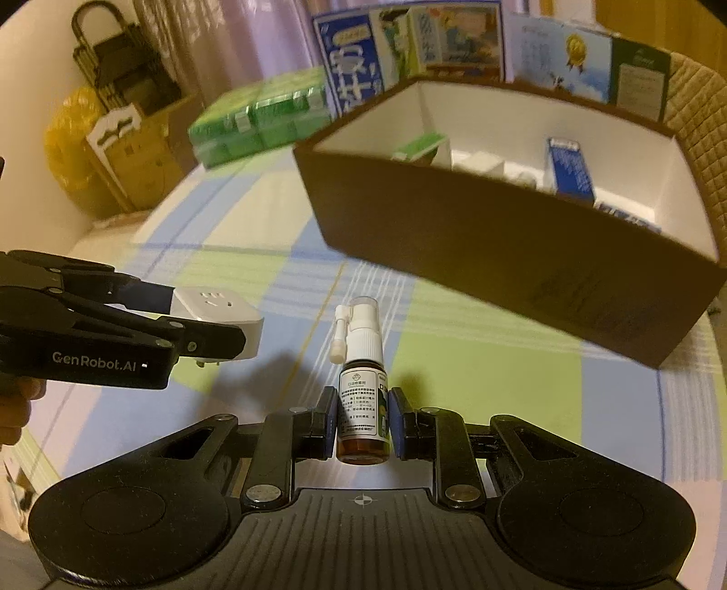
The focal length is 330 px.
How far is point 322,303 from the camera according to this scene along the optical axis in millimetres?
309

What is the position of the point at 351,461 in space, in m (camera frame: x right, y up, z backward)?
(-0.004, -0.057, -0.123)

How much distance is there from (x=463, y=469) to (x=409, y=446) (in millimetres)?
32

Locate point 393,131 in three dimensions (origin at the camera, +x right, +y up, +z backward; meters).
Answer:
(0.038, 0.222, -0.369)

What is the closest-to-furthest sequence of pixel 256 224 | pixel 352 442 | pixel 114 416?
pixel 352 442 < pixel 114 416 < pixel 256 224

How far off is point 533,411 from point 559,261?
104 mm

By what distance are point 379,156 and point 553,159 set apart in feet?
0.633

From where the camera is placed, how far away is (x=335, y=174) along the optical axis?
0.841 feet

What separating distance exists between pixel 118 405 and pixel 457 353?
0.332 m

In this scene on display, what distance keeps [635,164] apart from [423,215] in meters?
0.299

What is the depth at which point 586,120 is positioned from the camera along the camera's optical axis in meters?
0.281

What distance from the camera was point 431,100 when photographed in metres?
0.386

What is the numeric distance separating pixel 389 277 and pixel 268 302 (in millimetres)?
119

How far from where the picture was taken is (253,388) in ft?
0.871

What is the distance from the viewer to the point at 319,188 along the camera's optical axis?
283 mm

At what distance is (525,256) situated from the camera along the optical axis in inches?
8.34

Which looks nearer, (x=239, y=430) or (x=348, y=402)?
(x=239, y=430)

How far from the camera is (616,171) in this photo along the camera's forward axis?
0.984 ft

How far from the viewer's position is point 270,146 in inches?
21.65

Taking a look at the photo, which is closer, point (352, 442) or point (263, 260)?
point (352, 442)

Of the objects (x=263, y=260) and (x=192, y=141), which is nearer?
(x=263, y=260)

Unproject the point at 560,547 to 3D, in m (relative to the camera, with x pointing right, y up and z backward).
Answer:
(0.032, -0.038, -0.039)

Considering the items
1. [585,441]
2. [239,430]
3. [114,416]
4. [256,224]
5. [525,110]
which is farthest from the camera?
[256,224]
